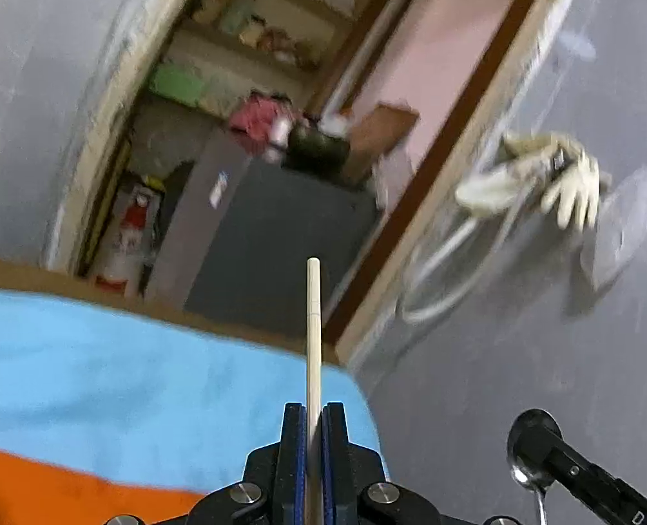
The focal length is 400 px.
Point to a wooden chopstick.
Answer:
(313, 330)

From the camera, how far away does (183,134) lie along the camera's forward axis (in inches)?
69.03

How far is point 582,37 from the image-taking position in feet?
2.549

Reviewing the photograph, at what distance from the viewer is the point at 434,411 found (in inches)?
34.02

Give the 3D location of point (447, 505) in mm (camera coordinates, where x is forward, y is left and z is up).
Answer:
(726, -284, -529)

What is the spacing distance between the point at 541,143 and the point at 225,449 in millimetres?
838

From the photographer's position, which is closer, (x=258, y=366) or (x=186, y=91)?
(x=258, y=366)

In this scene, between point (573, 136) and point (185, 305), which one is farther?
point (185, 305)

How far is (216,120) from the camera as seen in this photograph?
178.2 cm

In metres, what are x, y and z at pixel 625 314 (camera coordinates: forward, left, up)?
(0.569, -0.557, -0.073)

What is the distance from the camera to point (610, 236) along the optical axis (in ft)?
1.896

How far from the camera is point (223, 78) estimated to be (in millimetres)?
1776

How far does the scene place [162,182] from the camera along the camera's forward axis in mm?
1630

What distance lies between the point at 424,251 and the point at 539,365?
373 millimetres

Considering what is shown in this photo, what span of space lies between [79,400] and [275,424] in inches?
6.32

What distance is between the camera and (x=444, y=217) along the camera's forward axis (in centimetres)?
89.2

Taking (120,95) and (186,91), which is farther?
(186,91)

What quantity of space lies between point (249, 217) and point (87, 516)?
0.986 meters

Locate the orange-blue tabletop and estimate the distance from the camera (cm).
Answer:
(113,368), 25.4 cm
